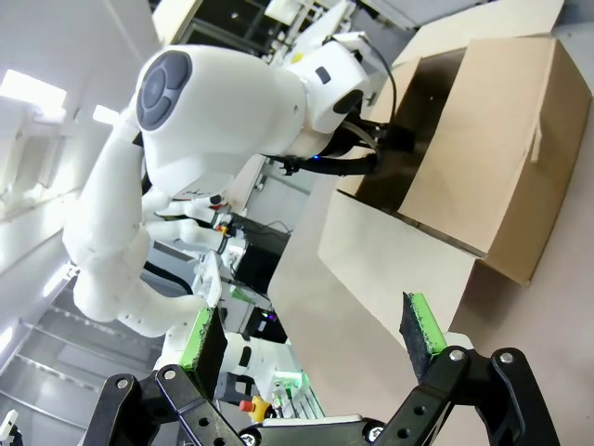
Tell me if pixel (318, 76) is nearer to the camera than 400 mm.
Yes

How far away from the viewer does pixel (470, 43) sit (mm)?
332 mm

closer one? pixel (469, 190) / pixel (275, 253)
Pixel (469, 190)

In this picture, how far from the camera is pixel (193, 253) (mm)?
2207 mm

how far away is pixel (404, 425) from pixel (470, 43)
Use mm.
423 mm

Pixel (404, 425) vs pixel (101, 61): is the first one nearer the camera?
Yes

